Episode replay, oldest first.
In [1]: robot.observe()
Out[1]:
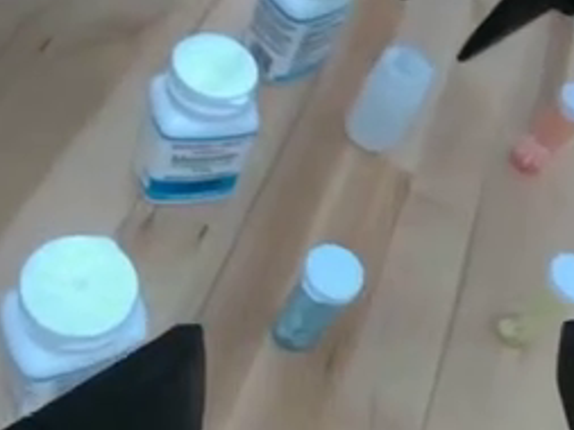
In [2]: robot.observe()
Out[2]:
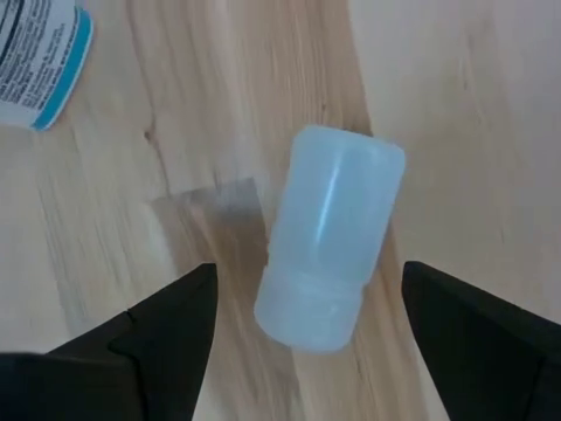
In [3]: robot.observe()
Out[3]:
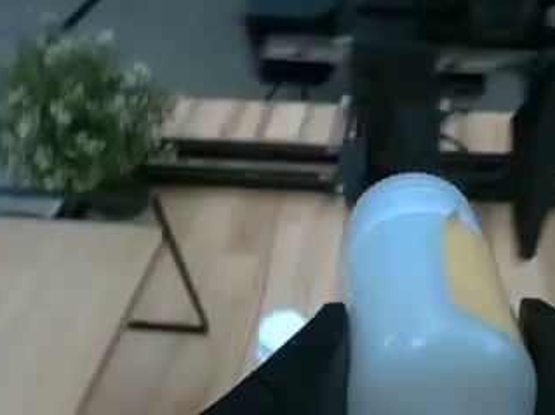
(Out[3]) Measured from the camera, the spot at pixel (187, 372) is 55.1 centimetres away.
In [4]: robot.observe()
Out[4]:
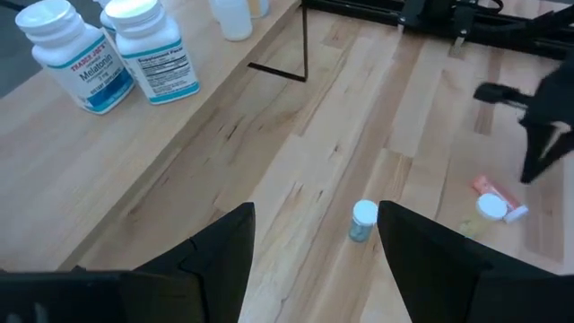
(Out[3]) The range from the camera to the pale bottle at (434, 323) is 8.3 centimetres.
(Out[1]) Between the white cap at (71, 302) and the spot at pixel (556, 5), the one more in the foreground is the white cap at (71, 302).
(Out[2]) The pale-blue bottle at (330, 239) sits 10.8 centimetres from the camera.
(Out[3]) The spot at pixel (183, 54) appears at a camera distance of 281.0 centimetres.
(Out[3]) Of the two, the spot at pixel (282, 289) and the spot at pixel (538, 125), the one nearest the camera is the spot at pixel (538, 125).
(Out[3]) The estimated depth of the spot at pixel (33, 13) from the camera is 326.1 centimetres.
